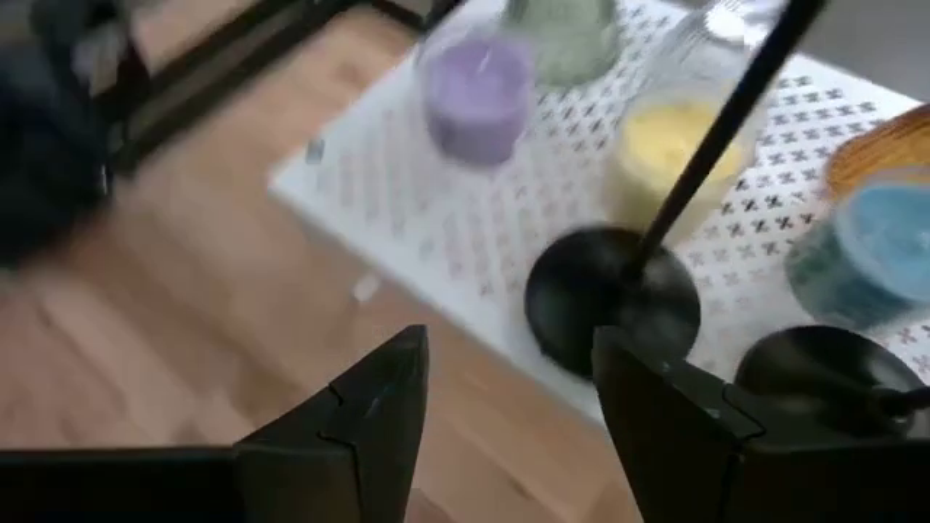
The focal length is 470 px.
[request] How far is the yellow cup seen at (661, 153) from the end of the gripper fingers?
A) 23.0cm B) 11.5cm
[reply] B
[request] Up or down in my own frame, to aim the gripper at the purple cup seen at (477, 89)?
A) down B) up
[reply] B
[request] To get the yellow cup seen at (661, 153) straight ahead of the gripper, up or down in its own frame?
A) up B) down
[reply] A
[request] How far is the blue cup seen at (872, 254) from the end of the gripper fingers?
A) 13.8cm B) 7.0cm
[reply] A
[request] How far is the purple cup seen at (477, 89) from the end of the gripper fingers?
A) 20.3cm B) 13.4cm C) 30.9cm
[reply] B
